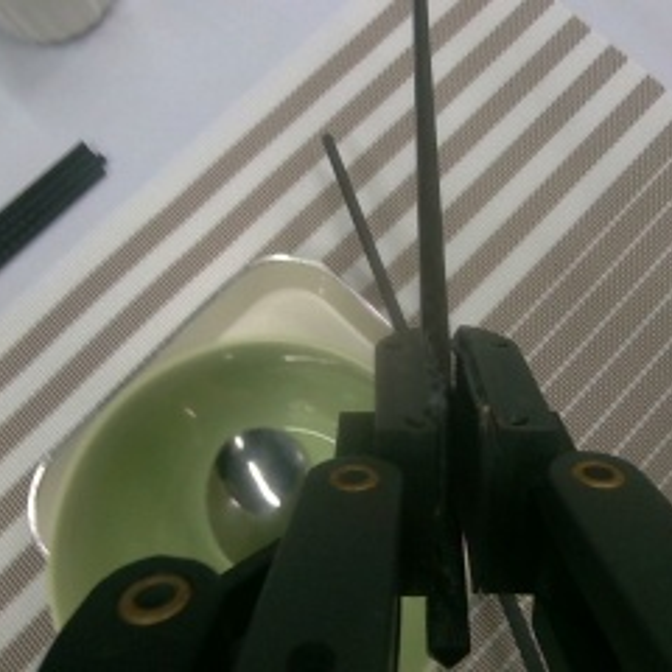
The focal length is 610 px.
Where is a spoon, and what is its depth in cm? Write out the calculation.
Pixel: (261, 466)
Edge pixels: (228, 556), (273, 429)
Apparent size = √((273 - 228)² + (556 - 429)²) = 135 px
Actual size ≈ 4.7 cm
Distance from the camera = focal length × actual size / apparent size = 610 × 4.7 / 135 = 21.2 cm
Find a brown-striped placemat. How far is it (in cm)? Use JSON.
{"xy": [659, 270], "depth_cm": 26.1}
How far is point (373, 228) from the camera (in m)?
0.27
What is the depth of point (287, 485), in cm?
22.0
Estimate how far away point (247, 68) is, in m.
0.28
